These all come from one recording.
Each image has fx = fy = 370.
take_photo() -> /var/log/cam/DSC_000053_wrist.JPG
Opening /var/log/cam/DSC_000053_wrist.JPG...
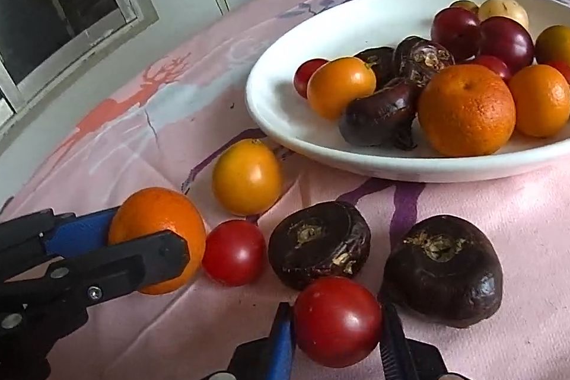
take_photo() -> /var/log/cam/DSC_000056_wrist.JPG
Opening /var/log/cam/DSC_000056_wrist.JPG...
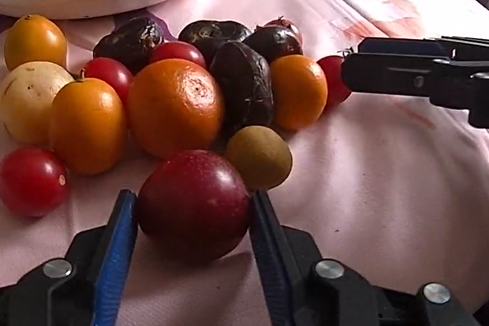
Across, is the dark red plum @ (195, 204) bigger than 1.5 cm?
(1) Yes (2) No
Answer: 1
